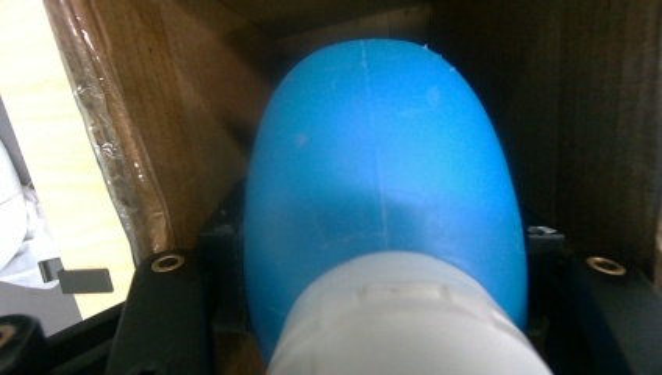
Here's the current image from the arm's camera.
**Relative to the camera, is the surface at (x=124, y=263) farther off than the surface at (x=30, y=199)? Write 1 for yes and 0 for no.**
0

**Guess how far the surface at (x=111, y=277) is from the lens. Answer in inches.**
11.1

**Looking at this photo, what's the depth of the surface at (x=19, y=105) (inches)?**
9.8

